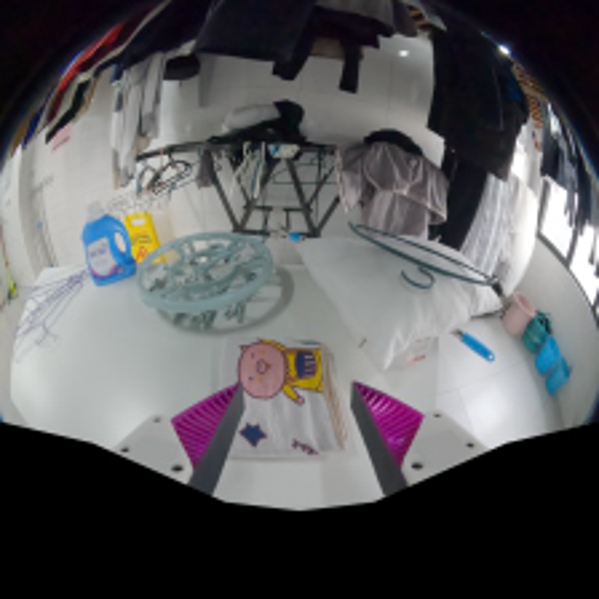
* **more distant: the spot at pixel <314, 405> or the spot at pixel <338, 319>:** the spot at pixel <338, 319>
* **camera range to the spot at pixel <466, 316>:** 39.2 centimeters
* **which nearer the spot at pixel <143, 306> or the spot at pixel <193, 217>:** the spot at pixel <143, 306>
